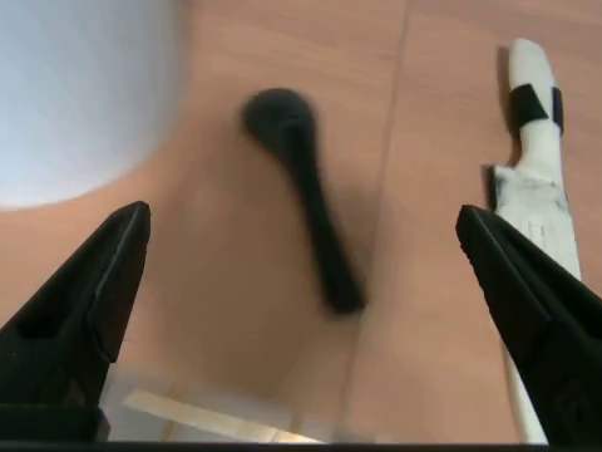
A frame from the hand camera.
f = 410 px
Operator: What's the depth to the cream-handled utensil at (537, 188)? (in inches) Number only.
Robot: 11.5
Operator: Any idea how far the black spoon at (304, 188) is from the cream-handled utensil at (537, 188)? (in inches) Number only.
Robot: 6.6
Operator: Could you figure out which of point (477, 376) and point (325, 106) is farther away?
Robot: point (325, 106)
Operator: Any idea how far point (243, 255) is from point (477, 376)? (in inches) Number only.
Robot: 5.7
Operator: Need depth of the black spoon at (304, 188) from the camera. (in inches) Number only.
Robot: 9.6
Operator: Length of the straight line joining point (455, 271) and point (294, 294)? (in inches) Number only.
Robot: 4.1
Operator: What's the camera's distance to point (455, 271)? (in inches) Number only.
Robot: 10.1
